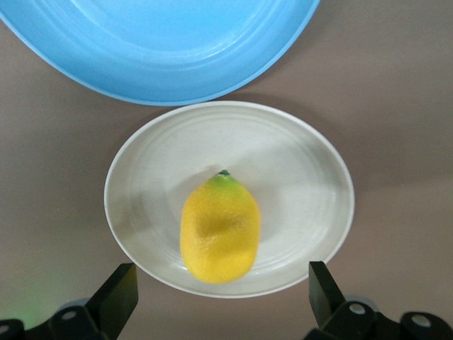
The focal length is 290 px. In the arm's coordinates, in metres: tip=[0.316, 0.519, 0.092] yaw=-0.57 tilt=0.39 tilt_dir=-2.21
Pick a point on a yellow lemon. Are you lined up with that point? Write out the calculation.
Yellow lemon: pixel (220, 231)
Spot straight below the gripper: (228, 218)
Error right in the image ≈ -0.006 m
Error up in the image ≈ -0.006 m
Image right, in the arm's axes = (cos(yaw), sin(yaw)) = (cos(-0.57), sin(-0.57)) = (0.842, -0.540)
Image up, in the arm's axes = (-sin(yaw), cos(yaw)) = (0.540, 0.842)
Move = error right × image right + error up × image up = -0.006 × (0.842, -0.540) + (-0.006) × (0.540, 0.842) = (-0.008, -0.002) m
Goal = tip + move = (0.316, 0.519) + (-0.008, -0.002) = (0.308, 0.517) m
Length of the move = √((-0.008)² + (-0.002)²) = 0.008 m
Lined up (within 0.02 m)? 0.008 < 0.02, so yes
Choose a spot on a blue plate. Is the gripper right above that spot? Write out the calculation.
Blue plate: pixel (166, 31)
Spot straight below the gripper: (228, 218)
Error right in the image ≈ -0.037 m
Error up in the image ≈ 0.115 m
Image right, in the arm's axes = (cos(yaw), sin(yaw)) = (cos(-0.57), sin(-0.57)) = (0.842, -0.540)
Image up, in the arm's axes = (-sin(yaw), cos(yaw)) = (0.540, 0.842)
Move = error right × image right + error up × image up = -0.037 × (0.842, -0.540) + 0.115 × (0.540, 0.842) = (0.031, 0.117) m
Goal = tip + move = (0.316, 0.519) + (0.031, 0.117) = (0.347, 0.636) m
Length of the move = √(0.031² + 0.117²) = 0.121 m
Lined up (within 0.02 m)? 0.121 ≥ 0.02, so no
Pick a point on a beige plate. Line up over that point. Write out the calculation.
Beige plate: pixel (316, 166)
Spot straight below the gripper: (228, 218)
Error right in the image ≈ 0.065 m
Error up in the image ≈ 0.020 m
Image right, in the arm's axes = (cos(yaw), sin(yaw)) = (cos(-0.57), sin(-0.57)) = (0.842, -0.540)
Image up, in the arm's axes = (-sin(yaw), cos(yaw)) = (0.540, 0.842)
Move = error right × image right + error up × image up = 0.065 × (0.842, -0.540) + 0.020 × (0.540, 0.842) = (0.066, -0.018) m
Goal = tip + move = (0.316, 0.519) + (0.066, -0.018) = (0.382, 0.501) m
Length of the move = √(0.066² + (-0.018)²) = 0.068 m
Lined up before the move (within 0.02 m)? 0.068 ≥ 0.02, so no
